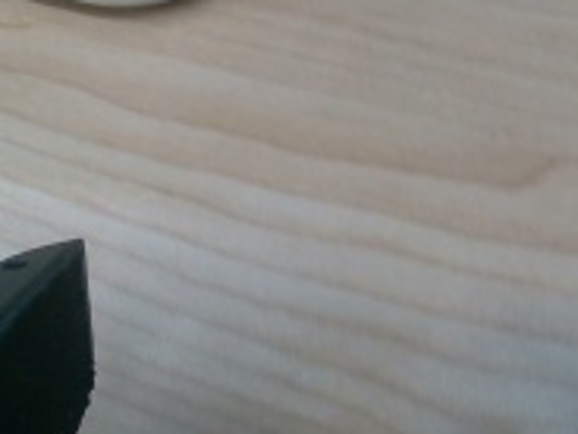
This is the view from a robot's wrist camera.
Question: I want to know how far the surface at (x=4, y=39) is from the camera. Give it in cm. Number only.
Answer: 17.3

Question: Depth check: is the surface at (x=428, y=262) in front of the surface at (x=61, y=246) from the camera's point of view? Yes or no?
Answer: no

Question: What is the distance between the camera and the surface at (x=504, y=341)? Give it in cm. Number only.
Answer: 12.5

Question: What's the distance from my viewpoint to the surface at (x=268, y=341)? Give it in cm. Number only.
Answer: 12.5

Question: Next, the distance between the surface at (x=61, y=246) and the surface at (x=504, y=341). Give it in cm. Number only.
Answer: 8.0

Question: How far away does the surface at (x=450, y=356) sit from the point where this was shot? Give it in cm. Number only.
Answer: 12.3

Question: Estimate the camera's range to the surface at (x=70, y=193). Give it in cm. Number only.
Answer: 14.4

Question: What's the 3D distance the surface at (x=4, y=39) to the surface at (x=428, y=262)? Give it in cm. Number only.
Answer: 11.8

